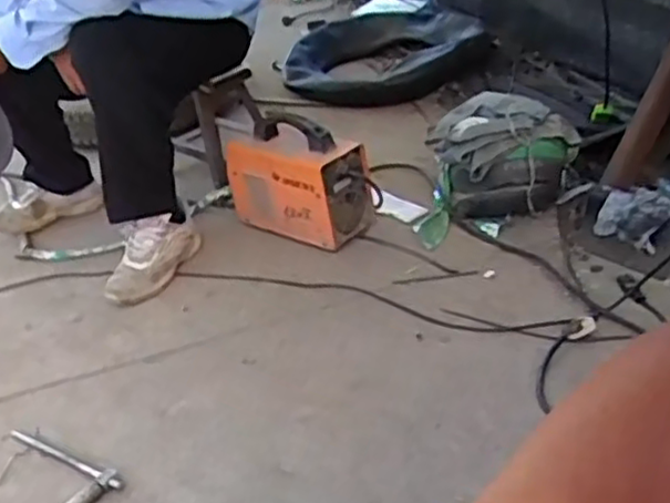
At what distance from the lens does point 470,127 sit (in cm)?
133.0

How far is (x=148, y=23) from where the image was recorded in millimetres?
1369

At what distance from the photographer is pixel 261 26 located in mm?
2064

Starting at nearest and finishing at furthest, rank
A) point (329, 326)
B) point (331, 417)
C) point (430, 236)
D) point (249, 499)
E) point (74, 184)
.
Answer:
point (249, 499), point (331, 417), point (329, 326), point (430, 236), point (74, 184)

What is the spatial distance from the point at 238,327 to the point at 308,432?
276 mm

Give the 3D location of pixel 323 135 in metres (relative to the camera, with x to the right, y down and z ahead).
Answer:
(-0.019, -0.201, 1.360)

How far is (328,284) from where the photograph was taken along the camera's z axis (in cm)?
136.8

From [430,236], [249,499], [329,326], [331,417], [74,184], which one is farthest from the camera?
[74,184]

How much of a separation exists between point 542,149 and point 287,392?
23.16 inches

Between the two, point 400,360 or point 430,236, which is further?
point 430,236

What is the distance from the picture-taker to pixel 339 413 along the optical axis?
114.3cm

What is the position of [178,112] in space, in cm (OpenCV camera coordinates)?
(-31.7, -28.3, 160.8)

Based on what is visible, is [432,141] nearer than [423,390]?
No

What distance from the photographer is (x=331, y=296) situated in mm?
1343

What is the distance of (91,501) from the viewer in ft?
3.479

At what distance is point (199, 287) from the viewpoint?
4.739 feet

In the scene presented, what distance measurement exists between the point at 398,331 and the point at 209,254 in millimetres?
448

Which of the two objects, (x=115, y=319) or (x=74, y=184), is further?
(x=74, y=184)

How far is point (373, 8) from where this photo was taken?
1.863 meters

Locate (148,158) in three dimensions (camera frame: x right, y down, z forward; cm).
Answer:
(-33.4, -16.7, 142.5)

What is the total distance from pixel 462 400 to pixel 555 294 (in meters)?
0.262

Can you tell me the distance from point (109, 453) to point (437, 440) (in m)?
0.467

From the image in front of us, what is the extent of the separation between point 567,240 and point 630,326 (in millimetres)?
233
